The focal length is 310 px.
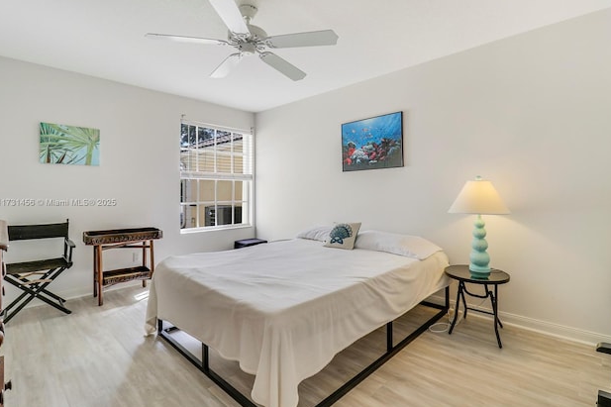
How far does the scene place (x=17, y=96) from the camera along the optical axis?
319 centimetres

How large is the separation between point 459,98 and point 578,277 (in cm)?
187

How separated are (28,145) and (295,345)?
11.8ft

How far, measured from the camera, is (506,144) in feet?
9.18

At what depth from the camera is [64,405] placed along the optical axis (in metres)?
1.77

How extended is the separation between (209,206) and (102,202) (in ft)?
4.93

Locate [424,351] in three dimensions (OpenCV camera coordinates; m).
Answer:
(0.92, 1.15, 2.39)

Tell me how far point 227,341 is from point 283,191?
3.30 metres

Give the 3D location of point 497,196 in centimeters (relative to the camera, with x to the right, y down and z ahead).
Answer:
(162, -6, 259)

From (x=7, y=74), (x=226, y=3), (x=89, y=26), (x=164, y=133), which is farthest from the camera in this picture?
(x=164, y=133)

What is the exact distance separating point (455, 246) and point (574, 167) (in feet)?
3.85

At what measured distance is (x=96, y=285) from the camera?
3.57 metres

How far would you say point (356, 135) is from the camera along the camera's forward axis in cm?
388

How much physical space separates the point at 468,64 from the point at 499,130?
28.3 inches

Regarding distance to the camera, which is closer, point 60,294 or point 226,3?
point 226,3

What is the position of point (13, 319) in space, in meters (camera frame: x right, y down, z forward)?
(-2.78, 1.10, 2.94)

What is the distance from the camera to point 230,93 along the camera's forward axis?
4253 millimetres

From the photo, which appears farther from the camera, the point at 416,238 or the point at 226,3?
the point at 416,238

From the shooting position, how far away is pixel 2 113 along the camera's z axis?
10.2 ft

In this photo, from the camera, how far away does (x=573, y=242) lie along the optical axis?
250 centimetres

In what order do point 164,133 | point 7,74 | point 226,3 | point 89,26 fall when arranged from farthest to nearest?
point 164,133 > point 7,74 > point 89,26 > point 226,3

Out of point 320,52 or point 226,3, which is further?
point 320,52

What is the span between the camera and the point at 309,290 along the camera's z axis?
6.23 feet
